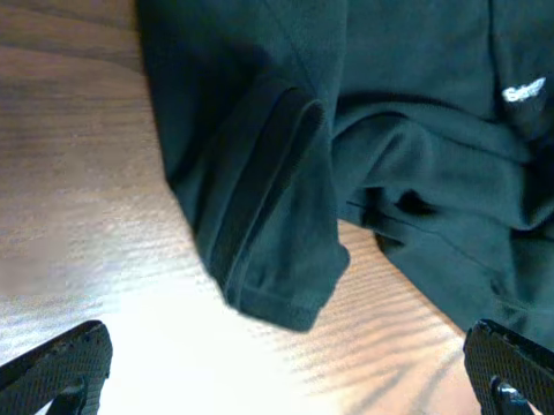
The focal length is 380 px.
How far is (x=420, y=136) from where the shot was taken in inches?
7.99

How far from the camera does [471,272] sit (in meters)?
0.267

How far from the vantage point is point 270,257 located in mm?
186

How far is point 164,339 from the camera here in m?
0.179

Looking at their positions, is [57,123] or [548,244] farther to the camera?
[548,244]

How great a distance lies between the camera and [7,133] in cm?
14.8

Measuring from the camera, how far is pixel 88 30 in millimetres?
157

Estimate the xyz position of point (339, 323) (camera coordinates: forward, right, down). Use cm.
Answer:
(22.4, 3.8, 7.0)

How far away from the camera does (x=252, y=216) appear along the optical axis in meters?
0.158

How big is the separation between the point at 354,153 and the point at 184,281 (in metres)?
0.107

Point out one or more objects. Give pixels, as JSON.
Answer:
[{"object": "hemmed sleeve", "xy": [264, 231]}]

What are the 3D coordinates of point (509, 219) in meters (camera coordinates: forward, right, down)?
(0.258, 0.164, 0.009)

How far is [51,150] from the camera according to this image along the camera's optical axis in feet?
0.508

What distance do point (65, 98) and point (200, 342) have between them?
126mm

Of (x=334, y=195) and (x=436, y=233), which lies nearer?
(x=334, y=195)

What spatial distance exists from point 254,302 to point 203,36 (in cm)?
12.9

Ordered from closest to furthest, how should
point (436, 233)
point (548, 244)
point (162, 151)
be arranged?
point (162, 151) → point (436, 233) → point (548, 244)

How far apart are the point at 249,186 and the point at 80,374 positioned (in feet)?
0.305
